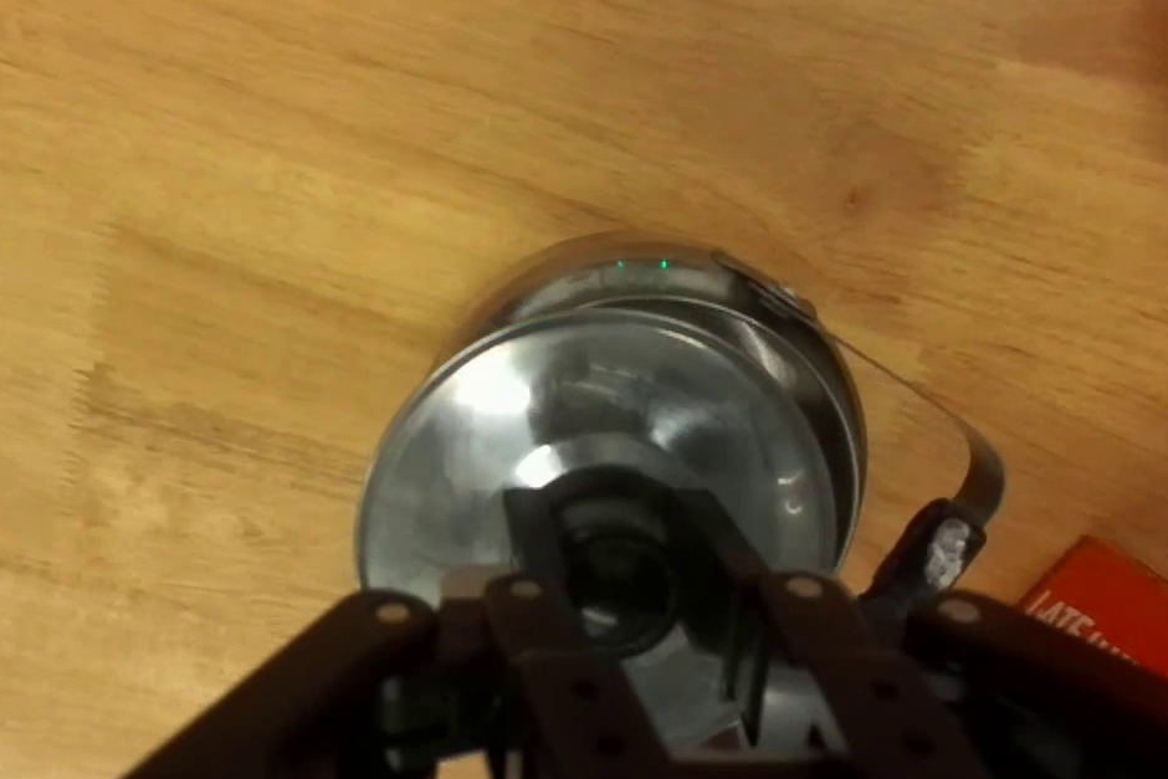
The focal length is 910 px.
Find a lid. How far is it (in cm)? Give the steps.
Pixel: (602, 387)
Opposite edges: (373, 466), (811, 432)
Apparent span = √((811 − 373)² + (466 − 432)²) = 439 px
Actual span ≈ 8.6 cm
Depth = focal length × actual span / apparent span = 910 × 8.6 / 439 = 17.8 cm
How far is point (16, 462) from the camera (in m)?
0.310
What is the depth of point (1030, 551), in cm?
28.4
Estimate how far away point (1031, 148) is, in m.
0.248
